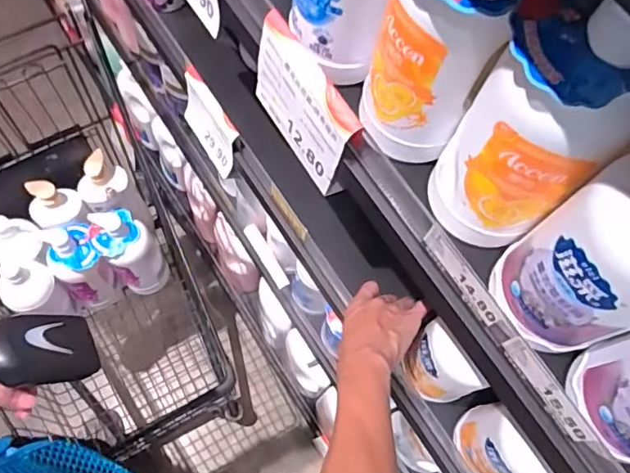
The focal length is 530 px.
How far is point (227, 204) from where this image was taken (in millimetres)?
1165

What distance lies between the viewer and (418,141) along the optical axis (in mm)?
469

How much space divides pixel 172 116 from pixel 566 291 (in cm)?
104.4

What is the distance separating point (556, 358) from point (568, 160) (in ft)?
0.59

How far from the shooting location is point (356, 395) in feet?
1.61

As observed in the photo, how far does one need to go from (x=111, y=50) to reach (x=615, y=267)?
4.649 ft

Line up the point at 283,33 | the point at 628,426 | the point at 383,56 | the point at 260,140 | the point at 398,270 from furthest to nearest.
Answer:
1. the point at 260,140
2. the point at 398,270
3. the point at 283,33
4. the point at 383,56
5. the point at 628,426

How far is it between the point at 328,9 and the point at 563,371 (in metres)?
0.35

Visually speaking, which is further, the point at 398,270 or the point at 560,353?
the point at 398,270

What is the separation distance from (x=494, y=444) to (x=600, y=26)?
1.424ft

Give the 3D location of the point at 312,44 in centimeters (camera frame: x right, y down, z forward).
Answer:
(-0.3, -16.4, 48.7)

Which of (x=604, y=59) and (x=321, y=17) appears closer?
(x=604, y=59)

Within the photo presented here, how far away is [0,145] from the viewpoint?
91.9cm

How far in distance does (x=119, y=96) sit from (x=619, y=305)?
1.44 meters

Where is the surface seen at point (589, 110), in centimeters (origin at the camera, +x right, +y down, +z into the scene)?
(14.7, -6.6, 30.8)

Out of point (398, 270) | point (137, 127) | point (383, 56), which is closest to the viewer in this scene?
point (383, 56)

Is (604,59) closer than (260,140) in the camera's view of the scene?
Yes

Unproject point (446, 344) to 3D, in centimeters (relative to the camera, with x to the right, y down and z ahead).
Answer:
(14.8, 12.4, 60.1)

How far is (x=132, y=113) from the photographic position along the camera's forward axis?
1454 millimetres

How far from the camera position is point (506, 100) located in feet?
1.13

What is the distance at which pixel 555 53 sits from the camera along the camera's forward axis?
0.32m

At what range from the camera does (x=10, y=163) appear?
37.59 inches

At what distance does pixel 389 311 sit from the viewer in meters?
0.61
